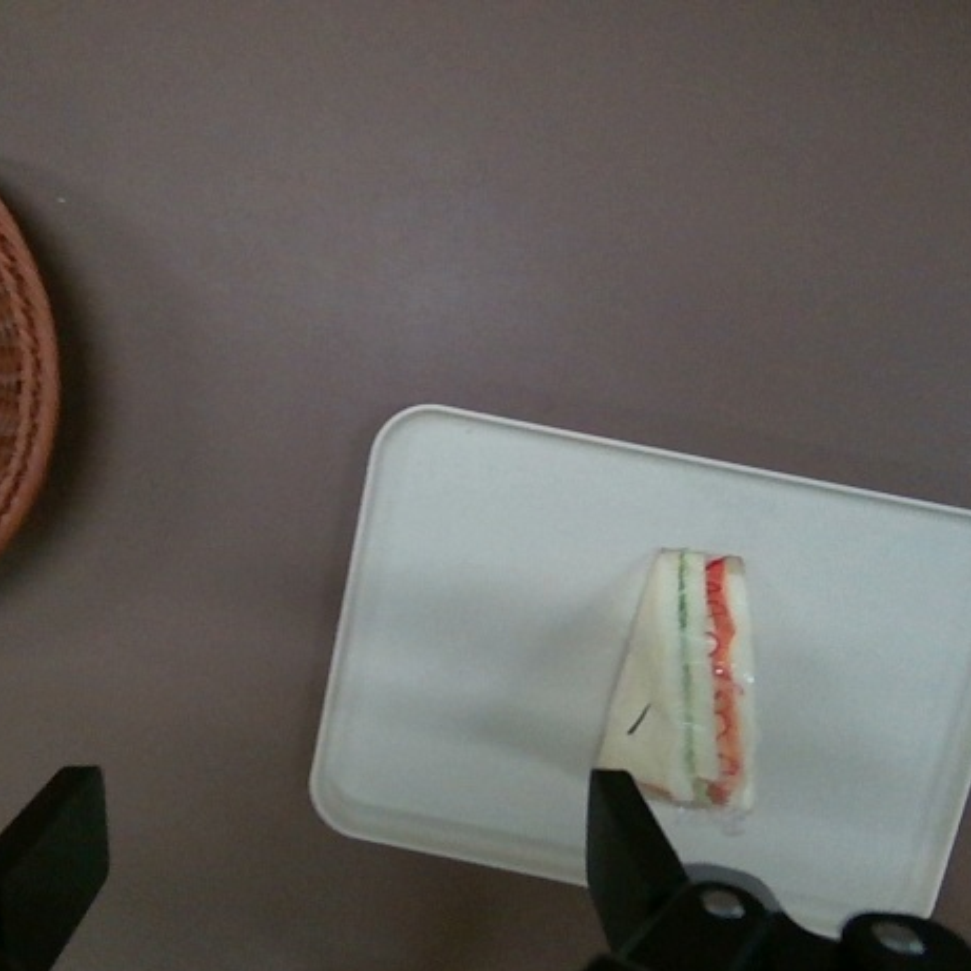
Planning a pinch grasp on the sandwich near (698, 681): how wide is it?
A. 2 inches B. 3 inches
B
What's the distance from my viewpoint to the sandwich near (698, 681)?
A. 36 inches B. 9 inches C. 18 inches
C
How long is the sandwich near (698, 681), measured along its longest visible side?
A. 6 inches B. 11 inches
A
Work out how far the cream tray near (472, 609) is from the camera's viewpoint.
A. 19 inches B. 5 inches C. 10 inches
A
